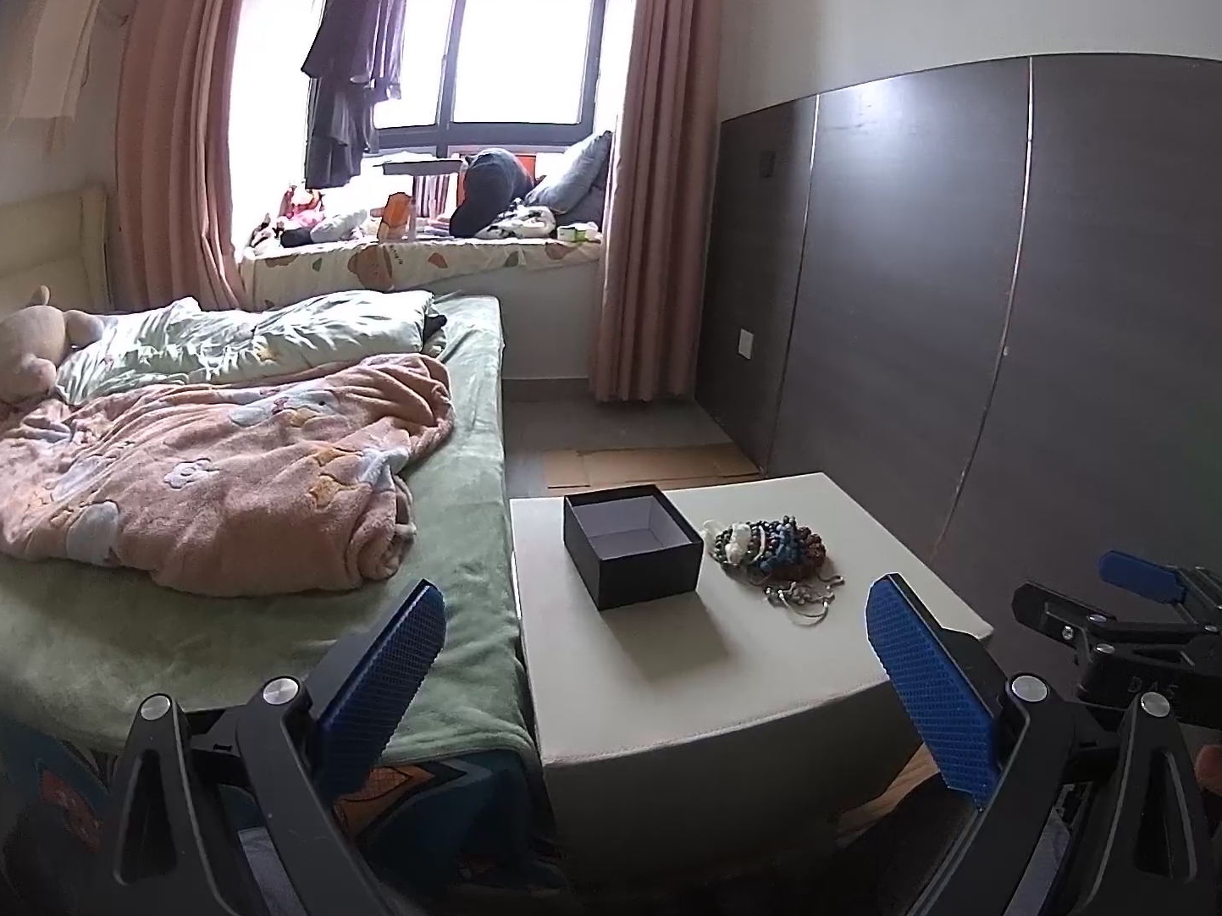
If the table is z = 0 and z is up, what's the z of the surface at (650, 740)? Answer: approx. 0.0 centimetres
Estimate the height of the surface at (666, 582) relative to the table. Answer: approx. 1.8 centimetres
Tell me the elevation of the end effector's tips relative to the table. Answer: approx. 25.2 centimetres
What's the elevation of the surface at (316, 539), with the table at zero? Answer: approx. 5.5 centimetres
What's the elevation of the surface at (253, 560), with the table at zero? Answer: approx. 4.7 centimetres
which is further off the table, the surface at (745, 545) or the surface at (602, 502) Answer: the surface at (602, 502)
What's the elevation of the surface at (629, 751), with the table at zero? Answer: approx. 0.0 centimetres
